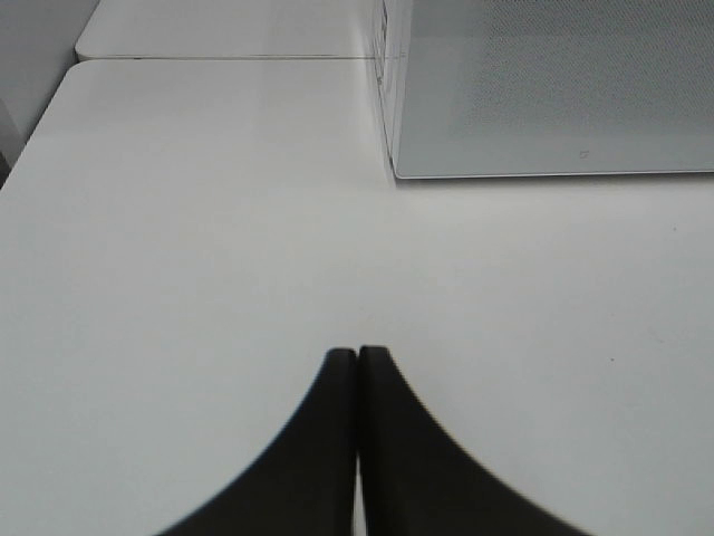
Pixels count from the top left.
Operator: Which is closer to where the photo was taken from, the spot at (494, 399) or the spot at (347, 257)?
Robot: The spot at (494, 399).
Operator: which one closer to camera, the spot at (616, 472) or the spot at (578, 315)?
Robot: The spot at (616, 472).
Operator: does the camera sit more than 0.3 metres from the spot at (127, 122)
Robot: Yes.
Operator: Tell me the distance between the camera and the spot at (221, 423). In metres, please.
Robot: 0.368 metres.
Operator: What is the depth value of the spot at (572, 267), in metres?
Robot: 0.456 metres.
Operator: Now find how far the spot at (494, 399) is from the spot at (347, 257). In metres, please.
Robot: 0.163 metres.
